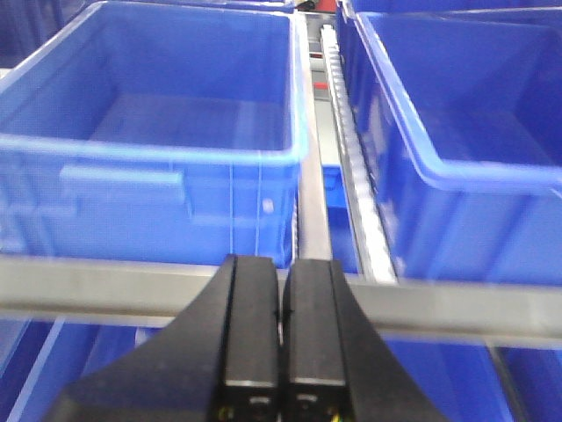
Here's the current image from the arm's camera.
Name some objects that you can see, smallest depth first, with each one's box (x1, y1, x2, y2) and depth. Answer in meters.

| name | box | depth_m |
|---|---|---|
| metal shelf frame | [0, 26, 562, 347] | 0.479 |
| blue plastic bin | [0, 2, 307, 266] | 0.682 |
| blue plastic bin | [358, 13, 562, 285] | 0.763 |

